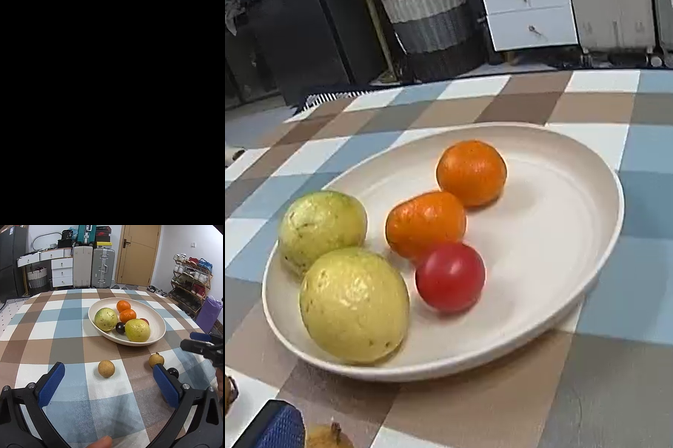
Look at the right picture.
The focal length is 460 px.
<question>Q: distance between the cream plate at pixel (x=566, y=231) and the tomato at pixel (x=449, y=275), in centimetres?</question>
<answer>7.6 centimetres</answer>
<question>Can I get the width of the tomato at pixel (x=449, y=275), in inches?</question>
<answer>1.4 inches</answer>
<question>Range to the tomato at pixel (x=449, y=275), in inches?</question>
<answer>8.2 inches</answer>
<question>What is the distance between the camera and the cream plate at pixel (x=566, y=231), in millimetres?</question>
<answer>246 millimetres</answer>
